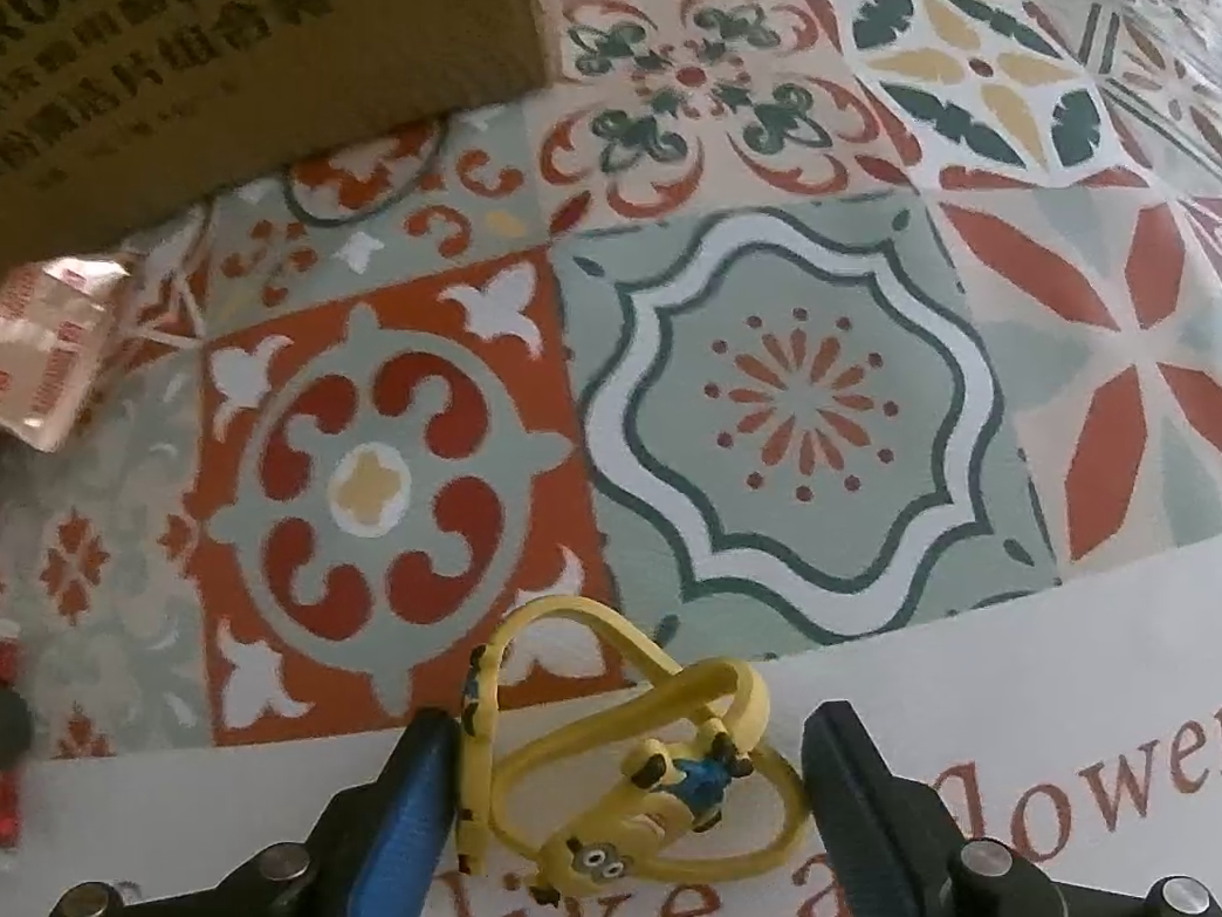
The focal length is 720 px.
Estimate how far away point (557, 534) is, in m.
0.140
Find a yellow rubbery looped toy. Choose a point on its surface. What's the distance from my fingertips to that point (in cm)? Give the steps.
Where the fingertips would meet: pixel (636, 730), depth ~ 12.9 cm
Yellow rubbery looped toy: pixel (674, 789), depth ~ 10.2 cm
Forward = object depth - fingertip depth = 10.2 - 12.9 = -2.7 cm
Right of the fingertips ~ 0.5 cm
Down from the fingertips ~ 0.2 cm
Total distance = sqrt(forward**2 + right**2 + down**2) = sqrt((-2.7)**2 + 0.5**2 + 0.2**2) = 2.8 cm
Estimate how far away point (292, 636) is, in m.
0.139
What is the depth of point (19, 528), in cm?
15.1
